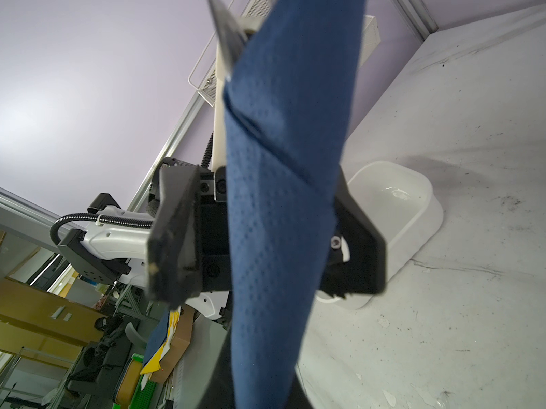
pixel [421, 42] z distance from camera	656mm
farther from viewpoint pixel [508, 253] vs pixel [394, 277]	Pixel [394, 277]
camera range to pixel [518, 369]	251mm
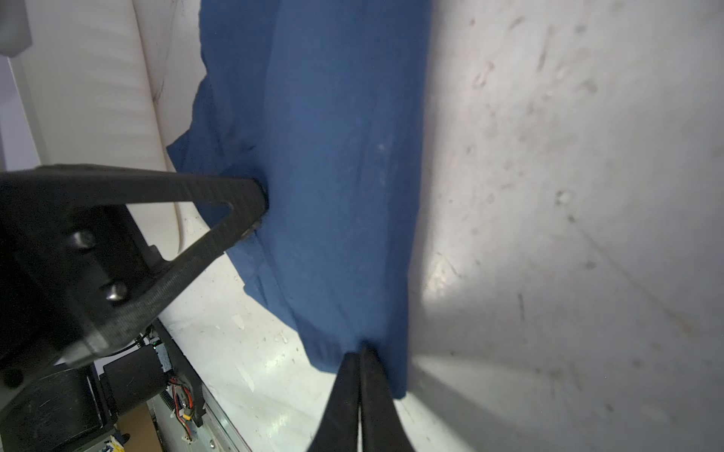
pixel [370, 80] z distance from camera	66mm
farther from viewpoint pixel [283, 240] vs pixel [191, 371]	Pixel [191, 371]
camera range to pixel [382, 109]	68mm
